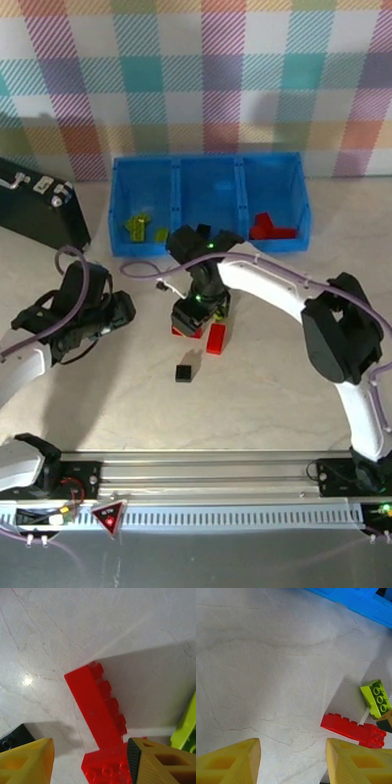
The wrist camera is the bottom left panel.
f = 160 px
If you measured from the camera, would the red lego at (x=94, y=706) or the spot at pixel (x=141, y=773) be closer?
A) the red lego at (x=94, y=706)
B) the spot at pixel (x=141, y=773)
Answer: B)
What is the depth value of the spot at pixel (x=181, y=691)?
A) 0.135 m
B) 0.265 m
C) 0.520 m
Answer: A)
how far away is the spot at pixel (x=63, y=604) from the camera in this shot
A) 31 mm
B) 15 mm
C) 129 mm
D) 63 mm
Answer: C)
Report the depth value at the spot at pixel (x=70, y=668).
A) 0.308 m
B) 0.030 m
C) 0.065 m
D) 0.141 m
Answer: D)
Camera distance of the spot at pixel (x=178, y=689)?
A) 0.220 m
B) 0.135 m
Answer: B)
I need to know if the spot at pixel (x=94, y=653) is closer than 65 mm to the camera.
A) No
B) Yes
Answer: A)
